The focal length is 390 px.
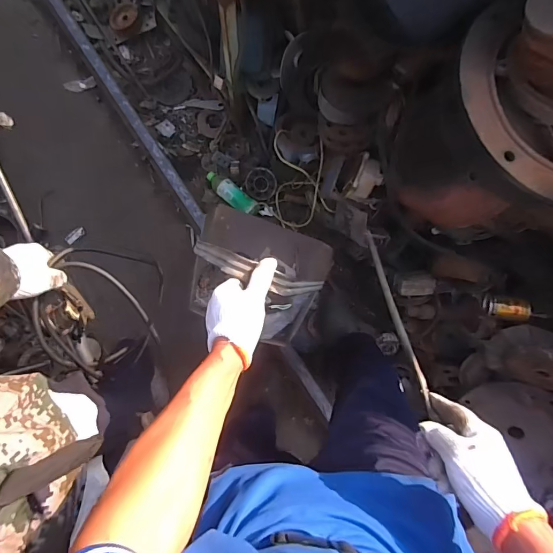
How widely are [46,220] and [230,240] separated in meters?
0.71

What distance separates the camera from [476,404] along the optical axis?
1.14 meters

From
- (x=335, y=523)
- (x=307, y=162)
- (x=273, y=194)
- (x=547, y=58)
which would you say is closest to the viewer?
(x=335, y=523)

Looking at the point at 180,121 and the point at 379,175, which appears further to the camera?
the point at 180,121

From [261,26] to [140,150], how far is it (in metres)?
0.60

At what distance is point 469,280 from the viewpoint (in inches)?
44.34

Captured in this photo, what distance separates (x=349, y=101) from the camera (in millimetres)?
1036

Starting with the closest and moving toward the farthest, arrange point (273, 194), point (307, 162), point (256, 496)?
point (256, 496), point (307, 162), point (273, 194)

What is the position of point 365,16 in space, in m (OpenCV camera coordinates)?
(0.174, -0.523, 0.774)

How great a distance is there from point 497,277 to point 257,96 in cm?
86.1

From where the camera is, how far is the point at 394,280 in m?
1.18

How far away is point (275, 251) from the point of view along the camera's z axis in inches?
43.58

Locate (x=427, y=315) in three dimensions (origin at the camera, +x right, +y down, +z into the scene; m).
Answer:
(0.429, 0.107, 1.197)

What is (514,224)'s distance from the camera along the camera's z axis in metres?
0.91

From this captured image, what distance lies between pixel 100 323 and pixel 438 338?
109.3 cm

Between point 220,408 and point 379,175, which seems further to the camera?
point 379,175

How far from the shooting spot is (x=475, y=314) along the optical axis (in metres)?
1.15

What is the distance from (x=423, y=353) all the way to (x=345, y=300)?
0.894 ft

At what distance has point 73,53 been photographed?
1291 millimetres

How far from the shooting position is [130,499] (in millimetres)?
346

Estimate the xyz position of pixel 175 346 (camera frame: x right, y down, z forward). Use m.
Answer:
(-0.360, 0.242, 1.344)

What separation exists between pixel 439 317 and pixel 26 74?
1.62 m

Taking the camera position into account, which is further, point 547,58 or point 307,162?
point 307,162
